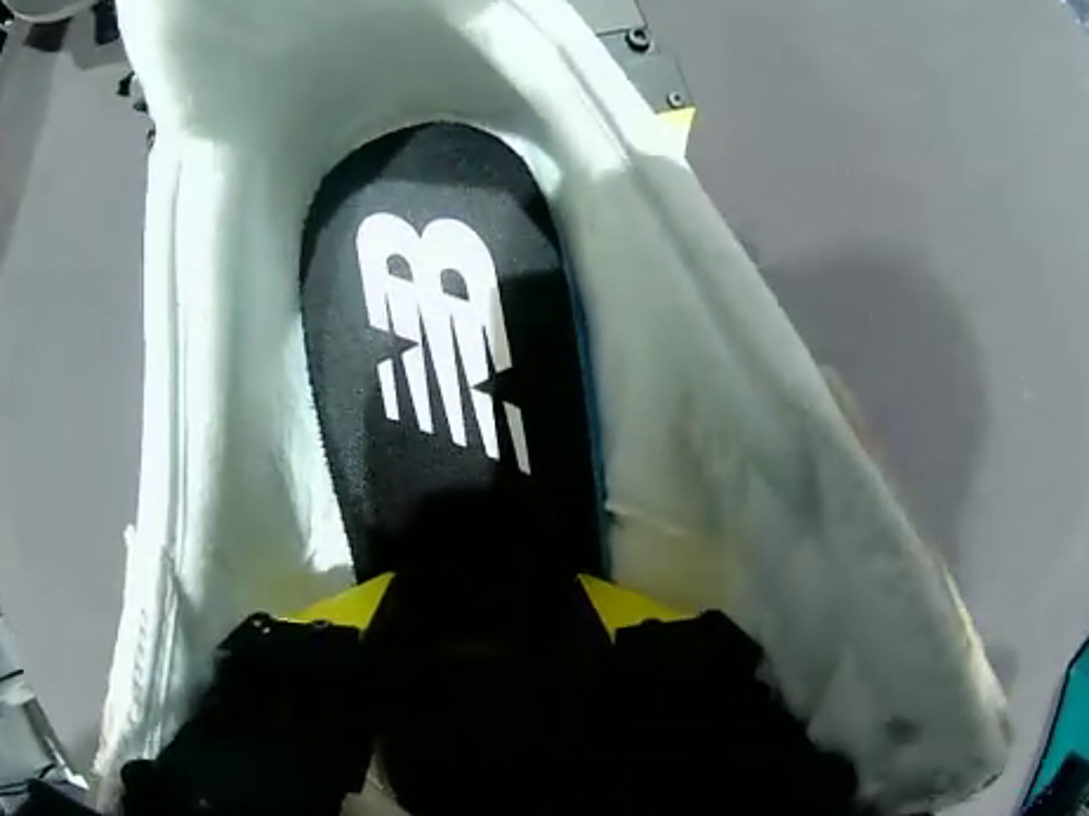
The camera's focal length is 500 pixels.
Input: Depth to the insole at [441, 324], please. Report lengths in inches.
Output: 4.0 in
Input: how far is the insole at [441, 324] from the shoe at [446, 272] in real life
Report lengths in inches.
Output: 0.4 in
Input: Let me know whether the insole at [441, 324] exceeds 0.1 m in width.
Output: no
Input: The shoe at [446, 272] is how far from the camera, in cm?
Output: 10.0 cm
